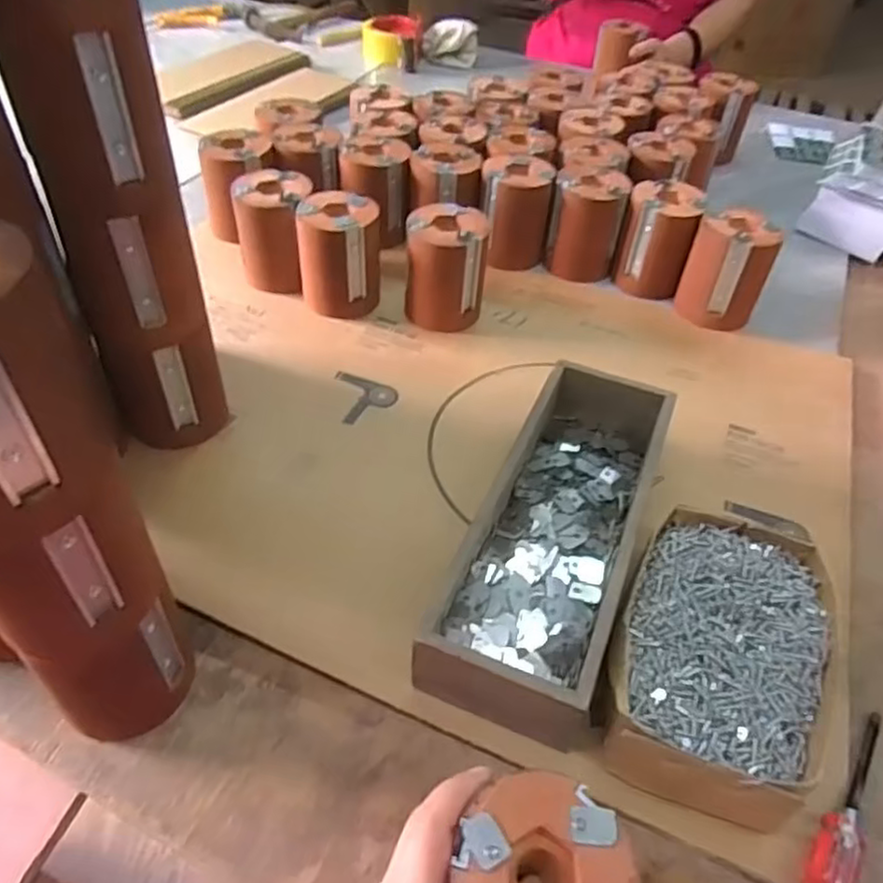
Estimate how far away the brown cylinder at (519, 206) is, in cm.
75.1
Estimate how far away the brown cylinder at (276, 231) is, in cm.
69.1
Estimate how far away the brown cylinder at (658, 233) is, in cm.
72.7
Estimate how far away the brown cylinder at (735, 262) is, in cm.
69.2
